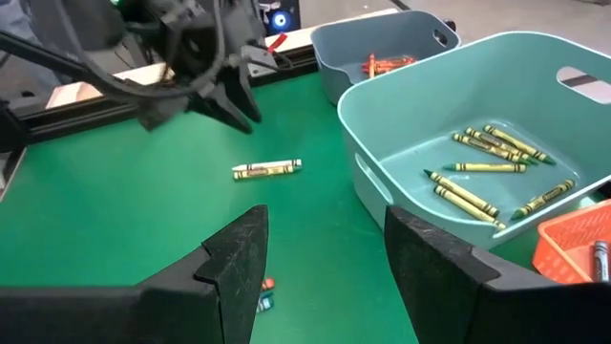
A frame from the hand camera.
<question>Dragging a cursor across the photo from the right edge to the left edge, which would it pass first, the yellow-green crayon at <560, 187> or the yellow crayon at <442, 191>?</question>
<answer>the yellow-green crayon</answer>
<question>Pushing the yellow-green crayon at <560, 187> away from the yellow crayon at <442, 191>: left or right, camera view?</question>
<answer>right</answer>
